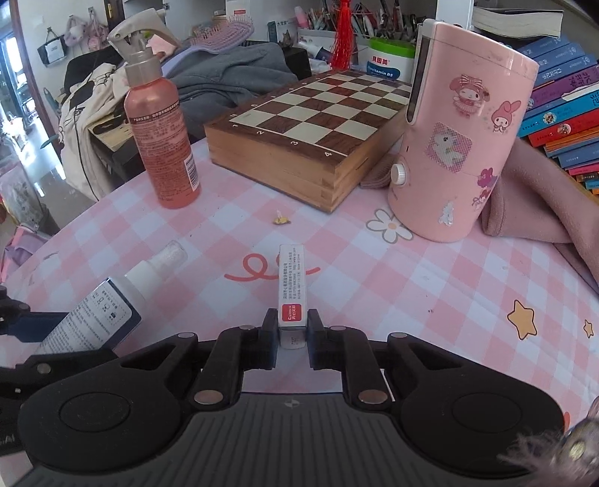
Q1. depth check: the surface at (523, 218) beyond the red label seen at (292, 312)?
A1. yes

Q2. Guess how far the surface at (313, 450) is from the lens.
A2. about 4.1 centimetres

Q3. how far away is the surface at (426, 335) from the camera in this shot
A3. about 15.9 centimetres

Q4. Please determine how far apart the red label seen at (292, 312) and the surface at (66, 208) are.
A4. about 189.5 centimetres

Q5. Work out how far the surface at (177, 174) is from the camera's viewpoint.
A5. about 21.0 centimetres

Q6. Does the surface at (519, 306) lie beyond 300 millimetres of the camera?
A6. no

